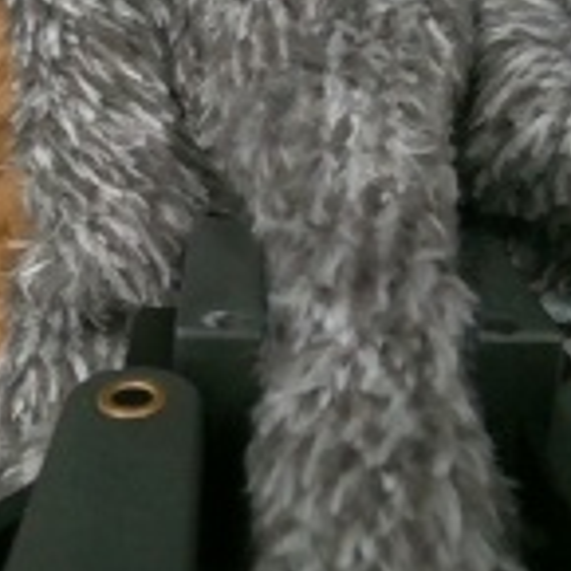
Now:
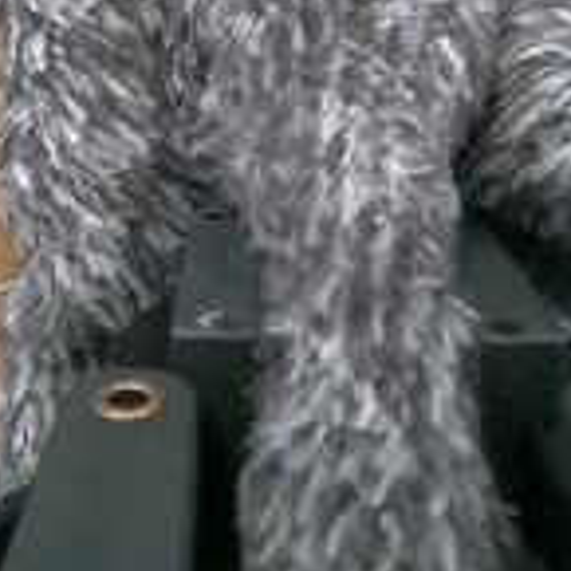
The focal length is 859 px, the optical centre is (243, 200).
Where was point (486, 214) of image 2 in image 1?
moved
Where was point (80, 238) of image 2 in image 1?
moved
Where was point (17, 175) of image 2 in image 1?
moved
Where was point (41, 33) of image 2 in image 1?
moved
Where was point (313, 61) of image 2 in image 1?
moved
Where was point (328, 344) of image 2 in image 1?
moved
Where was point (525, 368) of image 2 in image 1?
on the gripper
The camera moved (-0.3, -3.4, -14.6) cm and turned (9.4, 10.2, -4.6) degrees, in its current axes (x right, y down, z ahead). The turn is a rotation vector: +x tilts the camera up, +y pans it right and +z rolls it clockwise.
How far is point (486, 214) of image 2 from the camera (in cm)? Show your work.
In image 1: it moved, so can't triangulate
Depth by eye ~ 9.7 cm
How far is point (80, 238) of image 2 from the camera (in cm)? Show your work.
In image 1: it moved, so can't triangulate
Depth by eye ~ 9.3 cm
